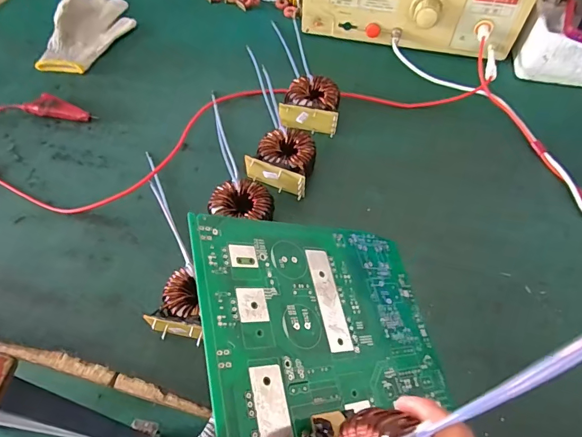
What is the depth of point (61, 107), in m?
0.531
